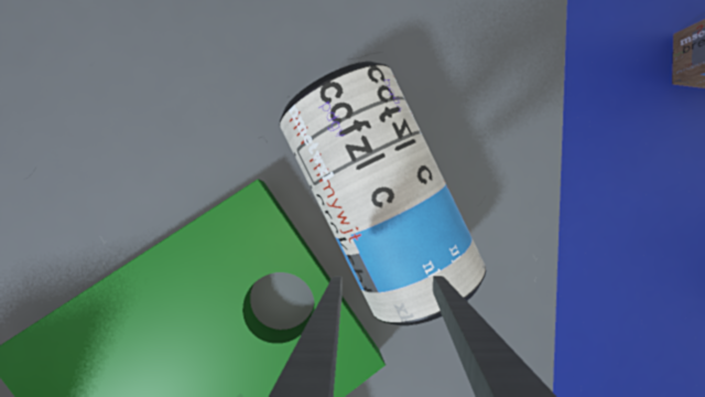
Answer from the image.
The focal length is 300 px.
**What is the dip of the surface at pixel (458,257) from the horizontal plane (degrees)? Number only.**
24

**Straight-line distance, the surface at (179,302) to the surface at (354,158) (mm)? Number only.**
126

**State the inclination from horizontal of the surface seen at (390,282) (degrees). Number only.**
37

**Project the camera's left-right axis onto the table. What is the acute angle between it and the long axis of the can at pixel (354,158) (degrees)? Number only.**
63

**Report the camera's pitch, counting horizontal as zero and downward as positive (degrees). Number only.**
83

